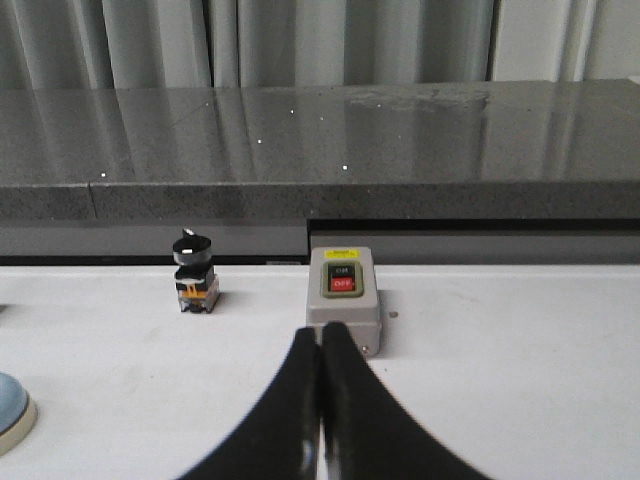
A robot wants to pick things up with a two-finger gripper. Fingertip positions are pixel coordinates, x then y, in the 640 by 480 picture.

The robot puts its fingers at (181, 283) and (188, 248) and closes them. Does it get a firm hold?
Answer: Yes

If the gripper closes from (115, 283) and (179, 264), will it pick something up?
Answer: No

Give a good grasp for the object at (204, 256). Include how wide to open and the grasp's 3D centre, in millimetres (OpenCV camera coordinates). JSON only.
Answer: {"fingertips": [[164, 268], [225, 258]], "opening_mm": 55, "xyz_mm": [-112, 32, 454]}

